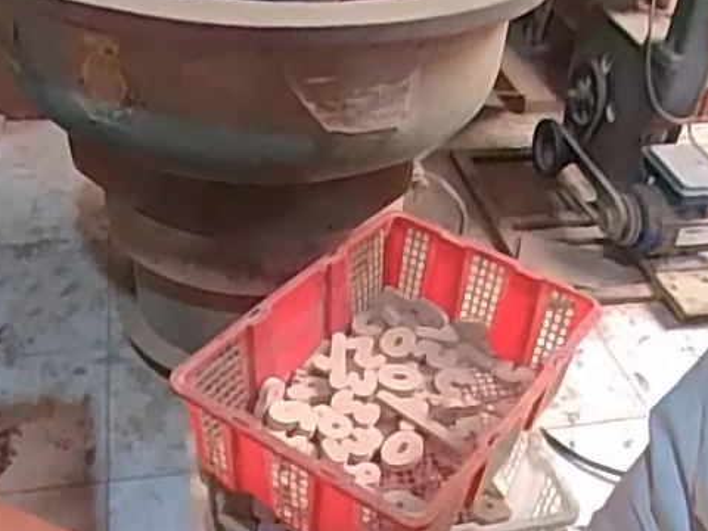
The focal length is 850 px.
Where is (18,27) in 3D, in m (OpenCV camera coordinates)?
(-0.397, -0.281, 1.020)

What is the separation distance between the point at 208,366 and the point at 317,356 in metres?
0.206

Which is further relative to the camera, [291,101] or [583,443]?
[583,443]

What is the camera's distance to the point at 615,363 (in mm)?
1523

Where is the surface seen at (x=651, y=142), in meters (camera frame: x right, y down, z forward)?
(0.580, -0.240, 1.677)

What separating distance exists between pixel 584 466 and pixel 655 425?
550mm

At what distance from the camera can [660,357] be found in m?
1.548

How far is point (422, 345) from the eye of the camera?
4.101 ft

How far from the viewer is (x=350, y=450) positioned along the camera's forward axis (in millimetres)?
1087

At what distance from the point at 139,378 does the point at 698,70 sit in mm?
1121

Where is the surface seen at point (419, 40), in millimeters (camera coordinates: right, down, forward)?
(69, -236, 908)

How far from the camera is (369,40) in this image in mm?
881

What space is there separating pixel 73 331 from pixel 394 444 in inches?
28.98

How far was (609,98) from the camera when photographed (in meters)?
1.776

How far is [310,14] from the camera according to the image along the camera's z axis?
2.773ft

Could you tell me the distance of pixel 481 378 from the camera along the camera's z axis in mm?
1253

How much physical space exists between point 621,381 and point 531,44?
1.370 metres

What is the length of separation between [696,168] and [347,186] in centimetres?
78.0

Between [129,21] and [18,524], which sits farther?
[129,21]

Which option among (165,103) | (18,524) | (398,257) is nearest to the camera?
(18,524)

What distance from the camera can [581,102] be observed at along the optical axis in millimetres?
1833

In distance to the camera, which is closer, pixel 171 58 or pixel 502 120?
pixel 171 58

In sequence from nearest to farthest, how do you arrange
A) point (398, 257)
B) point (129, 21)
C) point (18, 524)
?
point (18, 524)
point (129, 21)
point (398, 257)
